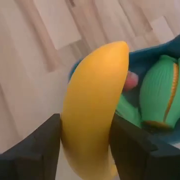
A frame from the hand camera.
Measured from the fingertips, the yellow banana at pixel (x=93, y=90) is 3 cm away.
